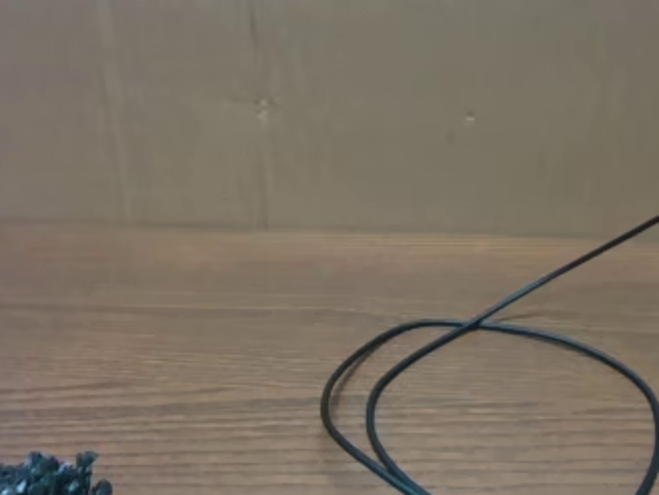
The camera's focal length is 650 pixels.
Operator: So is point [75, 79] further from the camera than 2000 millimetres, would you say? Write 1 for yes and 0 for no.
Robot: 0
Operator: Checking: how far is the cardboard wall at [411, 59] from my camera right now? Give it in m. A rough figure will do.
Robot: Somewhere near 0.57 metres.
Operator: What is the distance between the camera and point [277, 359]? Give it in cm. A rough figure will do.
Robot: Close to 45 centimetres.
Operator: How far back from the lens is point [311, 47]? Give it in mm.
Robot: Around 579 millimetres.
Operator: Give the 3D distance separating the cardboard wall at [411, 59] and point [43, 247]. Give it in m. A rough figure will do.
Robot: Close to 0.38 metres.
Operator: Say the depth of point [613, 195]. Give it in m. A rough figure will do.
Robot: About 0.58 metres from the camera.
